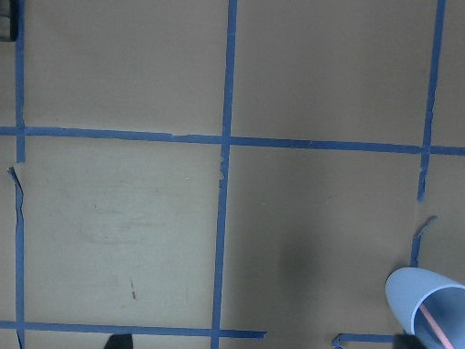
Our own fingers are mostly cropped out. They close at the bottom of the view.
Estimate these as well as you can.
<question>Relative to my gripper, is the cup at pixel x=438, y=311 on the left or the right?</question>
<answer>right</answer>
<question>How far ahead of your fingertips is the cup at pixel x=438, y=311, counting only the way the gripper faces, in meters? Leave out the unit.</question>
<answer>0.326</answer>
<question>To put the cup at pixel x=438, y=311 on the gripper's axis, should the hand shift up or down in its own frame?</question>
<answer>down</answer>
